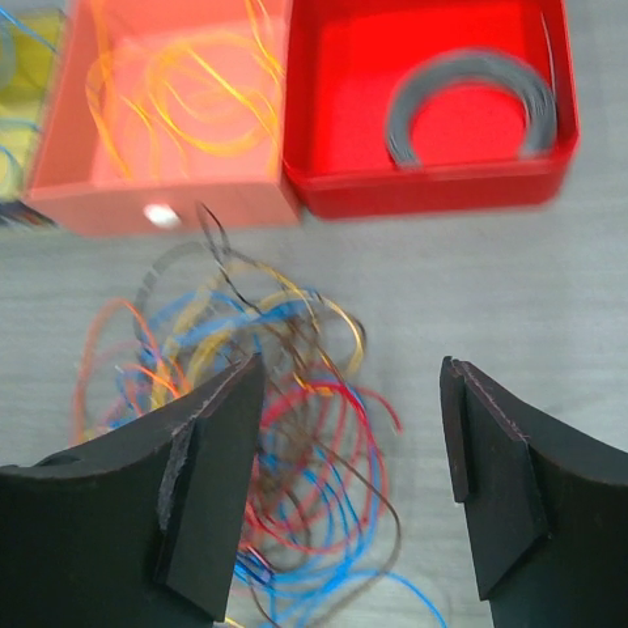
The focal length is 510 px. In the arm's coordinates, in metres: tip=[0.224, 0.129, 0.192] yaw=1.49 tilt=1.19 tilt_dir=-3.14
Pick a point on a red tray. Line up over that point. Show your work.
Red tray: at (353, 49)
Where the gripper would land: (419, 431)
Gap right in the image ≈ -0.042 m
Gap up in the image ≈ 0.302 m
Image right, in the arm's axes = (cos(yaw), sin(yaw)) = (cos(1.49), sin(1.49)) = (0.081, 0.997)
Image up, in the arm's axes = (-sin(yaw), cos(yaw)) = (-0.997, 0.081)
Move = gap right × image right + gap up × image up = -0.042 × (0.081, 0.997) + 0.302 × (-0.997, 0.081) = (-0.304, -0.017) m
Goal = tip + move = (0.224, 0.129) + (-0.304, -0.017) = (-0.080, 0.112) m
Distance to move = √((-0.304)² + (-0.017)²) = 0.304 m
Lined up to begin with (within 0.02 m)? 0.304 ≥ 0.02, so no
